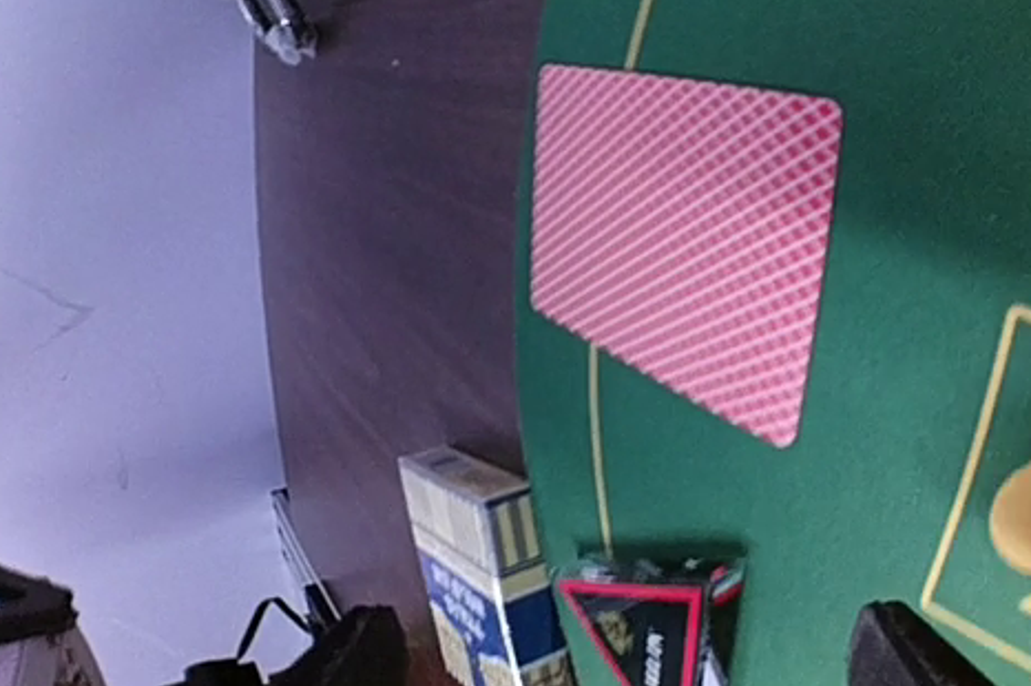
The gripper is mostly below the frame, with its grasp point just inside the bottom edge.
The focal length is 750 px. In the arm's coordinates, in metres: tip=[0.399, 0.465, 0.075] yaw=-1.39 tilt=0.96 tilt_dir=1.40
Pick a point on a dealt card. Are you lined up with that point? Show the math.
Dealt card: pixel (684, 191)
Spot straight below the gripper: (857, 535)
Error right in the picture ≈ -0.043 m
Error up in the picture ≈ 0.059 m
Picture right, in the arm's axes = (cos(yaw), sin(yaw)) = (cos(-1.39), sin(-1.39)) = (0.180, -0.984)
Picture up, in the arm's axes = (-sin(yaw), cos(yaw)) = (0.984, 0.180)
Move = error right × picture right + error up × picture up = -0.043 × (0.180, -0.984) + 0.059 × (0.984, 0.180) = (0.050, 0.053) m
Target = tip + move = (0.399, 0.465) + (0.050, 0.053) = (0.449, 0.518) m
Length of the move = √(0.050² + 0.053²) = 0.073 m
Lined up (within 0.02 m)? 0.073 ≥ 0.02, so no
